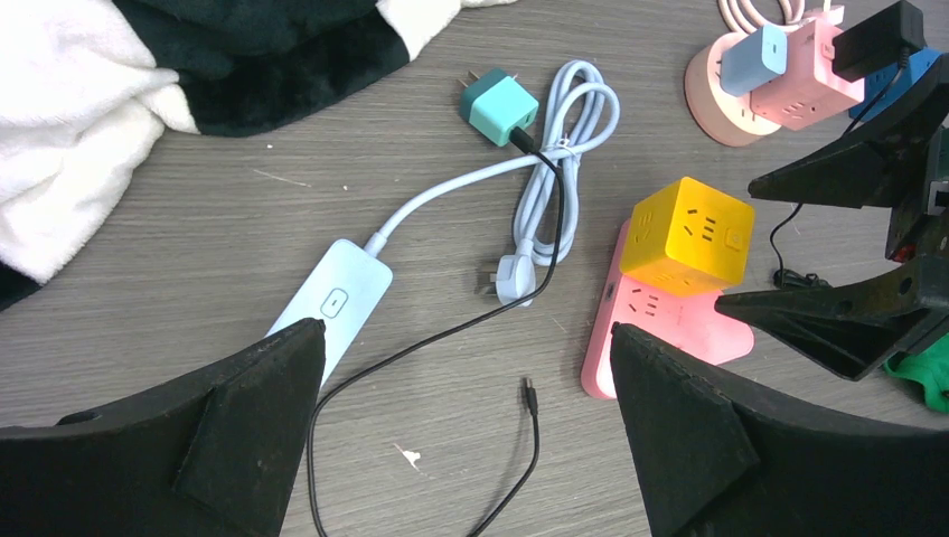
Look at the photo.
Operator: With x set to the teal adapter located at (499, 106)'s center column, would img[:, x:] contain the yellow cube socket adapter located at (686, 246)'s center?
a: no
b: yes
Robot: b: yes
Operator: To drag the yellow cube socket adapter located at (686, 246) away from the teal adapter located at (499, 106), should I pull it leftward in the picture?
a: yes
b: no
Robot: b: no
